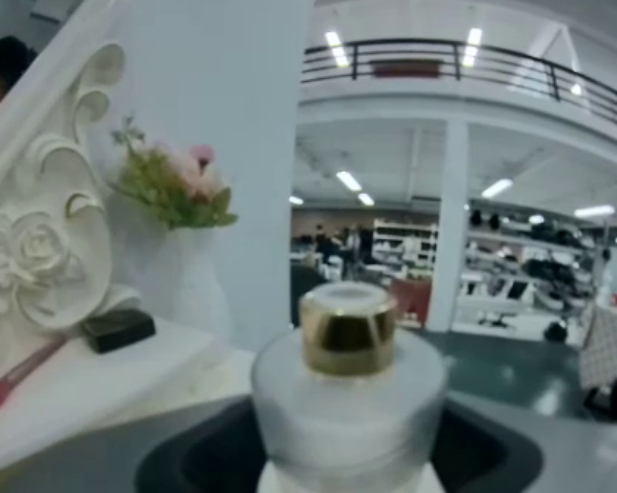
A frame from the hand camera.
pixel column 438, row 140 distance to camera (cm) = 251.7
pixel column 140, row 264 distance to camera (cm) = 26.3
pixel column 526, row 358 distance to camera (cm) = 145.2
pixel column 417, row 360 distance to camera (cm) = 7.5
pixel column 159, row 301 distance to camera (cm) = 28.1
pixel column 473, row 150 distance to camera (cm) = 246.3
